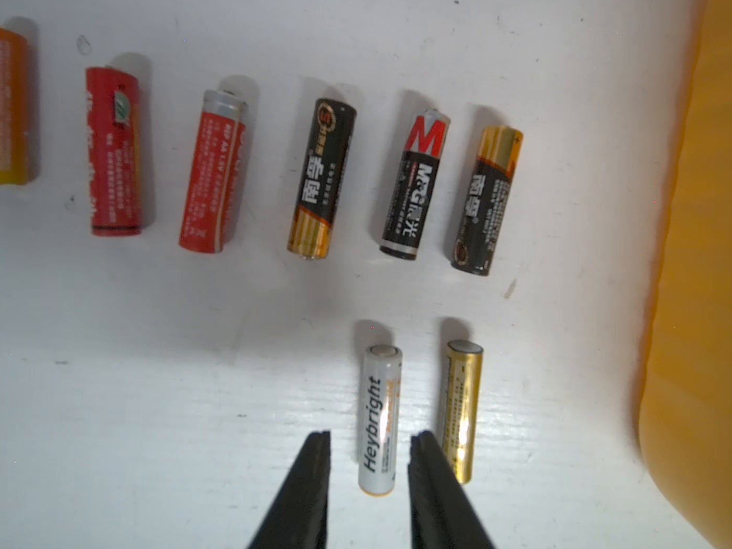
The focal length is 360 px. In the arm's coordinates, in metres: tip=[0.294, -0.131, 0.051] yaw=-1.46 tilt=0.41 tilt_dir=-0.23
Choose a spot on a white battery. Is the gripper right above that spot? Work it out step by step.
White battery: pixel (380, 419)
Where the gripper would land: (361, 389)
Offset right in the image ≈ 0.006 m
Offset up in the image ≈ -0.010 m
Image right, in the arm's axes = (cos(yaw), sin(yaw)) = (cos(-1.46), sin(-1.46)) = (0.111, -0.994)
Image up, in the arm's axes = (-sin(yaw), cos(yaw)) = (0.994, 0.111)
Move = offset right × image right + offset up × image up = 0.006 × (0.111, -0.994) + (-0.010) × (0.994, 0.111) = (-0.009, -0.007) m
Goal = tip + move = (0.294, -0.131) + (-0.009, -0.007) = (0.285, -0.138) m
Length of the move = √((-0.009)² + (-0.007)²) = 0.011 m
Lined up (within 0.02 m)? 0.011 < 0.02, so yes
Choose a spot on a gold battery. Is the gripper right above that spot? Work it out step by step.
Gold battery: pixel (461, 411)
Where the gripper would land: (361, 389)
Offset right in the image ≈ 0.036 m
Offset up in the image ≈ -0.009 m
Image right, in the arm's axes = (cos(yaw), sin(yaw)) = (cos(-1.46), sin(-1.46)) = (0.111, -0.994)
Image up, in the arm's axes = (-sin(yaw), cos(yaw)) = (0.994, 0.111)
Move = offset right × image right + offset up × image up = 0.036 × (0.111, -0.994) + (-0.009) × (0.994, 0.111) = (-0.005, -0.037) m
Goal = tip + move = (0.294, -0.131) + (-0.005, -0.037) = (0.289, -0.168) m
Length of the move = √((-0.005)² + (-0.037)²) = 0.037 m
Lined up (within 0.02 m)? 0.037 ≥ 0.02, so no
